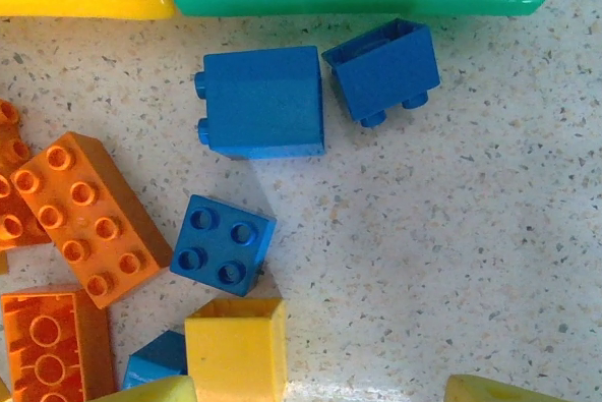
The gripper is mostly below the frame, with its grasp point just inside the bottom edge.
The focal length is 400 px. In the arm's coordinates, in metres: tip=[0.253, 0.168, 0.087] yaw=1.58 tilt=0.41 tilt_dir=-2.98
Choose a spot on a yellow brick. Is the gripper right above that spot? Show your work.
Yellow brick: at (234, 336)
Spot straight below the gripper: (330, 319)
Gap right in the picture ≈ -0.033 m
Gap up in the picture ≈ 0.001 m
Picture right, in the arm's axes = (cos(yaw), sin(yaw)) = (cos(1.58), sin(1.58)) = (-0.009, 1.000)
Picture up, in the arm's axes = (-sin(yaw), cos(yaw)) = (-1.000, -0.009)
Move = gap right * picture right + gap up * picture up = -0.033 * (-0.009, 1.000) + 0.001 * (-1.000, -0.009) = (-0.001, -0.033) m
Goal = tip + move = (0.253, 0.168) + (-0.001, -0.033) = (0.252, 0.135) m
Distance to move = sqrt((-0.001)^2 + (-0.033)^2) = 0.033 m
Lined up (within 0.02 m)? 0.033 >= 0.02, so no
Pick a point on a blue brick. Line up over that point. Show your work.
Blue brick: at (385, 68)
Spot straight below the gripper: (330, 319)
Gap right in the picture ≈ 0.020 m
Gap up in the picture ≈ 0.090 m
Picture right, in the arm's axes = (cos(yaw), sin(yaw)) = (cos(1.58), sin(1.58)) = (-0.009, 1.000)
Picture up, in the arm's axes = (-sin(yaw), cos(yaw)) = (-1.000, -0.009)
Move = gap right * picture right + gap up * picture up = 0.020 * (-0.009, 1.000) + 0.090 * (-1.000, -0.009) = (-0.090, 0.019) m
Goal = tip + move = (0.253, 0.168) + (-0.090, 0.019) = (0.163, 0.187) m
Distance to move = sqrt((-0.090)^2 + 0.019^2) = 0.092 m
Lined up to begin with (within 0.02 m)? 0.092 >= 0.02, so no
